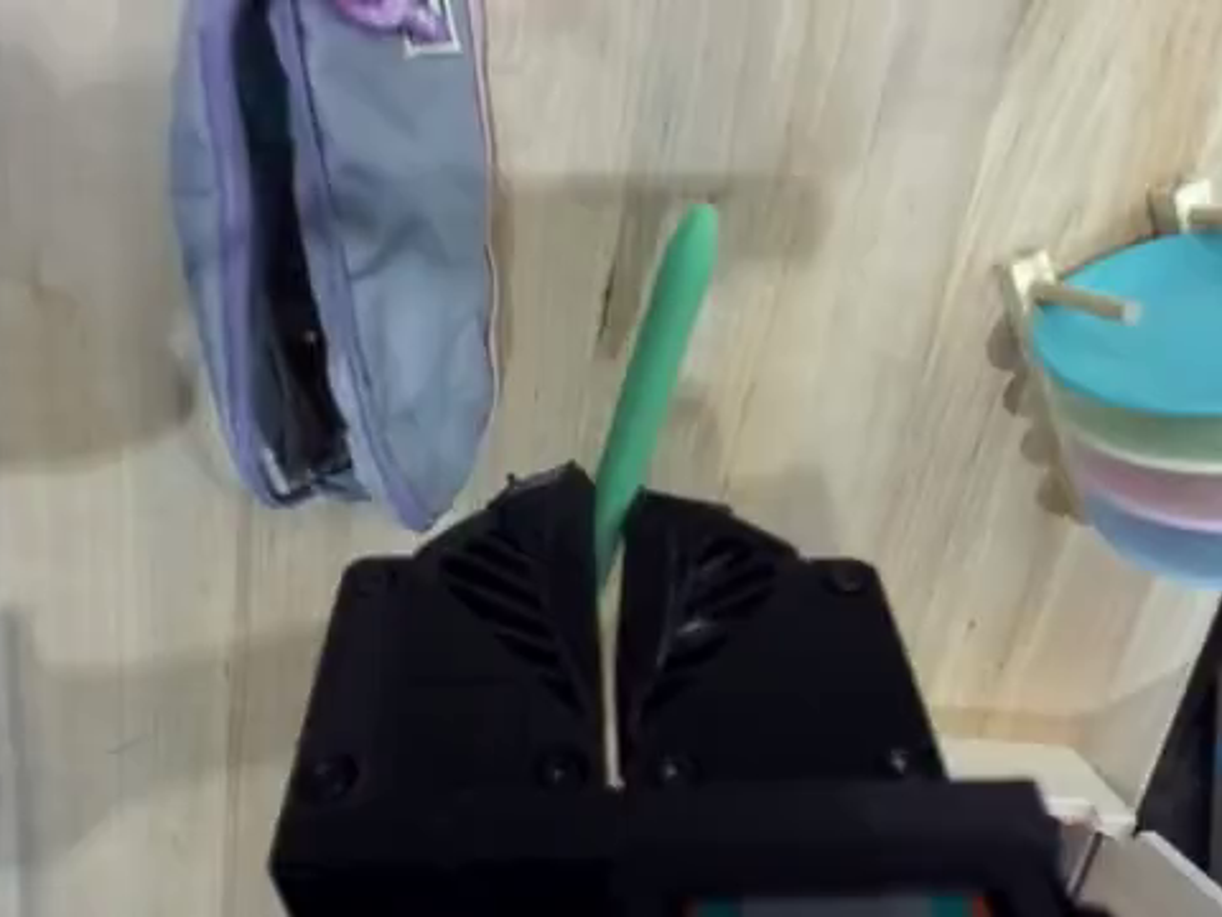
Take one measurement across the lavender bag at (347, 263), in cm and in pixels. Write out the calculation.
True size ≈ 9.5 cm
Endpoints: (184, 271), (490, 257)
Apparent size = √((490 - 184)² + (271 - 257)²) = 306 px
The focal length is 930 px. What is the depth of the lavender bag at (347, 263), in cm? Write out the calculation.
Depth = focal length × true size / apparent size = 930 × 9.5 / 306 = 28.9 cm
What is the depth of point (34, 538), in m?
0.37
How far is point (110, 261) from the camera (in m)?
0.34
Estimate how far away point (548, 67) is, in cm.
33.7
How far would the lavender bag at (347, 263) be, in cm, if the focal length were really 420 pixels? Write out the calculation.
Depth = focal length × true size / apparent size = 420 × 9.5 / 306 = 13.0 cm
